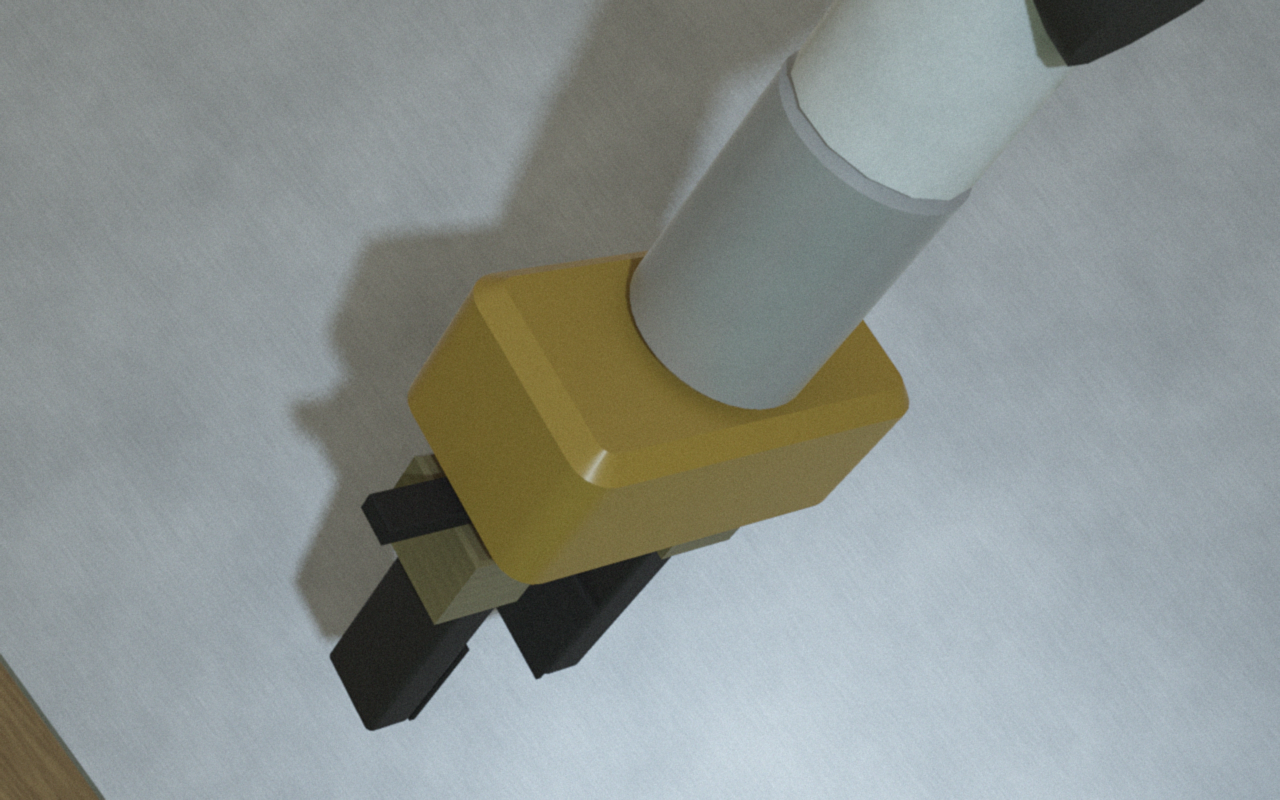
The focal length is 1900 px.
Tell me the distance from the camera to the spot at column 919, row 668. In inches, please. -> 24.0 inches
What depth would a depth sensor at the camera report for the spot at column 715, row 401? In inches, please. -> 15.4 inches
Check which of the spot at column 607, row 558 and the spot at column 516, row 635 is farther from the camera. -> The spot at column 516, row 635
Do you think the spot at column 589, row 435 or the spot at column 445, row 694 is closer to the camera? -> The spot at column 589, row 435
